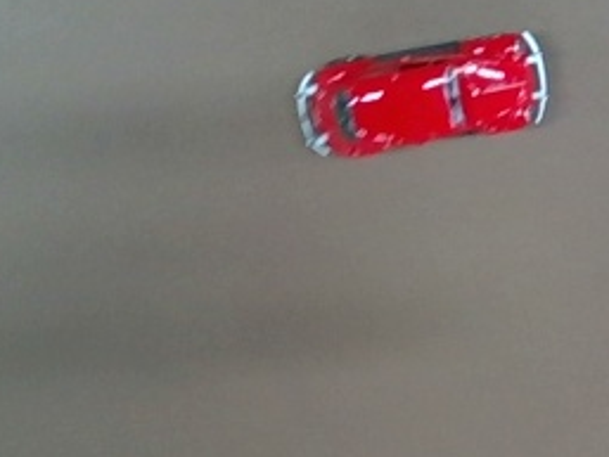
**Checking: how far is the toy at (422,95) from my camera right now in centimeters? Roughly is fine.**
42 cm

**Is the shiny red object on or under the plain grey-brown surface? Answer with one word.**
On

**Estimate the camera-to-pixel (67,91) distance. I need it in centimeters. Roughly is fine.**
48 cm

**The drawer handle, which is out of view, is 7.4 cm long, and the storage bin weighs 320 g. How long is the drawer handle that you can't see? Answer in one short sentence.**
The drawer handle is 7.4 cm long.

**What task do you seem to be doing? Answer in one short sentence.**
I seem to be looking down at a toy car, perhaps to pick it up.

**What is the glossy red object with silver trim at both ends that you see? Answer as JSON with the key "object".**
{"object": "toy car"}

